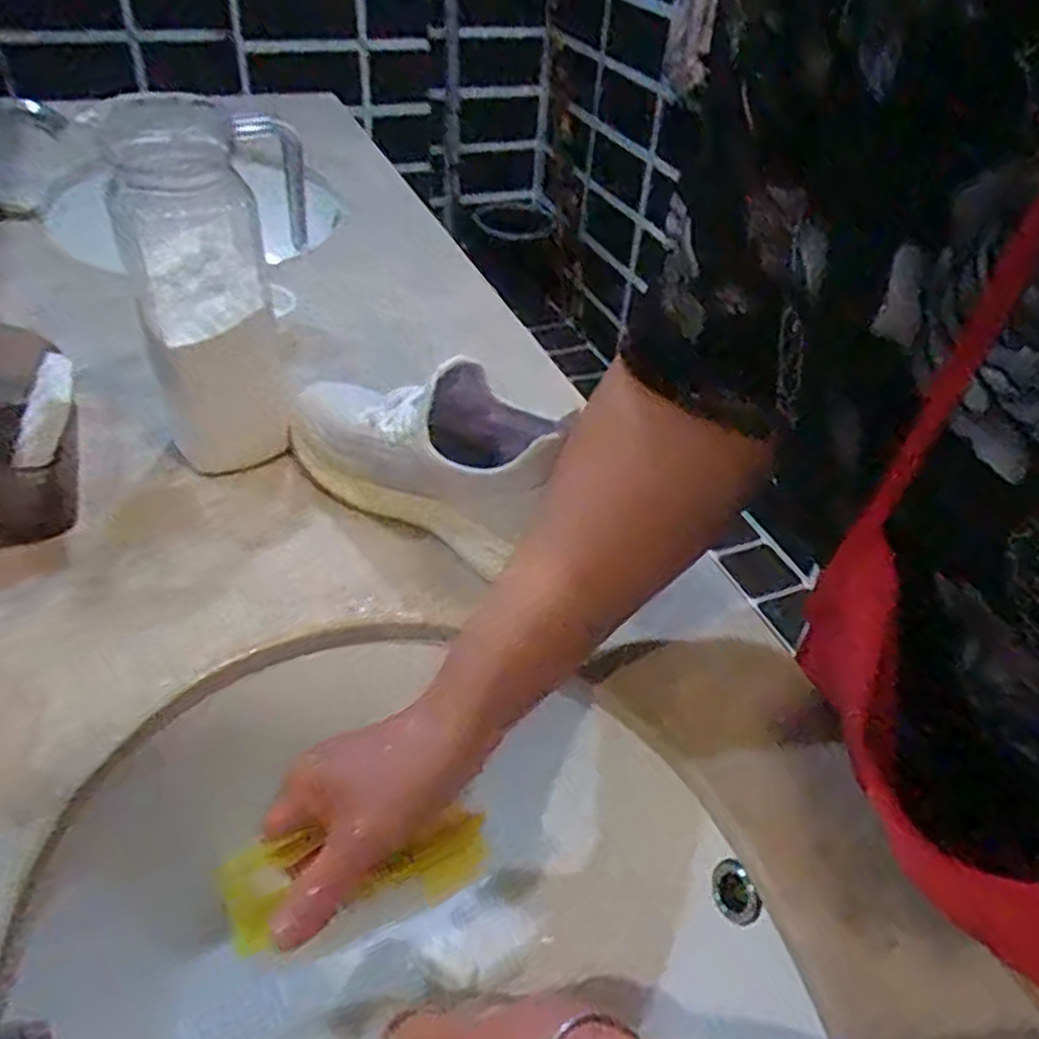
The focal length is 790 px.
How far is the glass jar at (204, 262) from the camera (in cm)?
49.3
